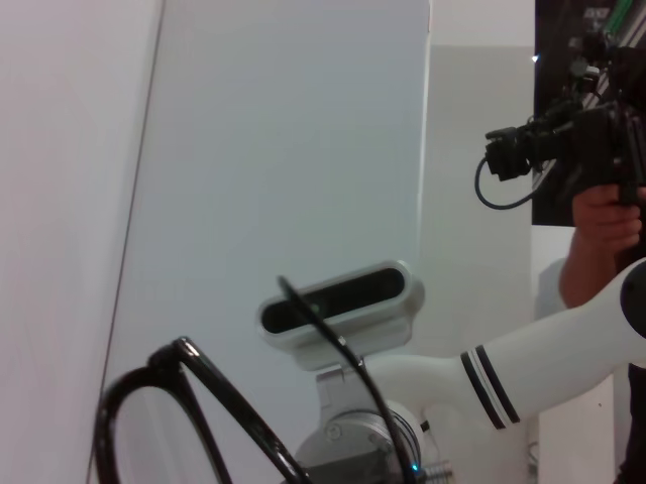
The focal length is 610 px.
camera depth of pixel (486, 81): 79.0 inches.
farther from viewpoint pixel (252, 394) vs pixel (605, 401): Pixel (605, 401).
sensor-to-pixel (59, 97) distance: 26.6 inches.
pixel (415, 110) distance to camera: 32.7 inches.
